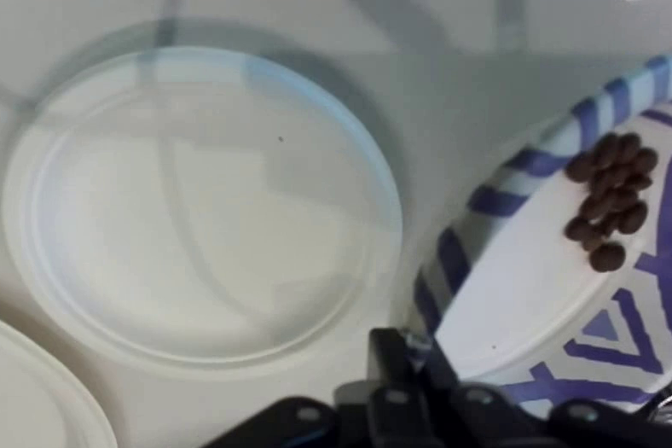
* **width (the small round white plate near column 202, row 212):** 0.15 meters.
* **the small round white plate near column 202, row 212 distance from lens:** 0.24 meters.
